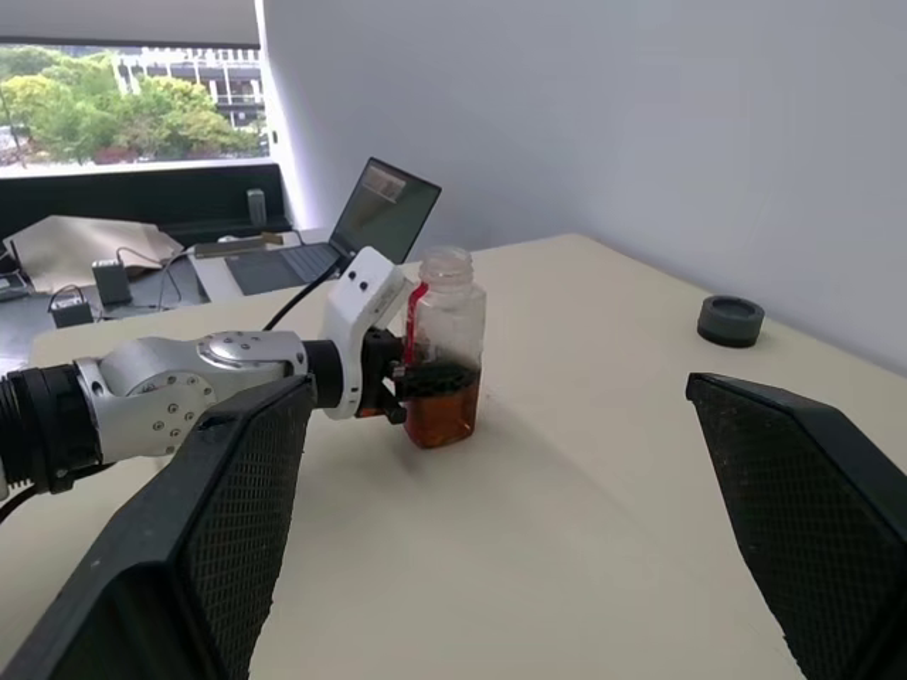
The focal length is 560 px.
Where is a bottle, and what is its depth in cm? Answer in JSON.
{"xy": [445, 315], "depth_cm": 38.5}
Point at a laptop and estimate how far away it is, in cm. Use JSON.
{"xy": [386, 213], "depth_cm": 95.6}
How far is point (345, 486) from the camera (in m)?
0.396
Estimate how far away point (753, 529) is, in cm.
8.2
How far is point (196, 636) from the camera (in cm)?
6.1
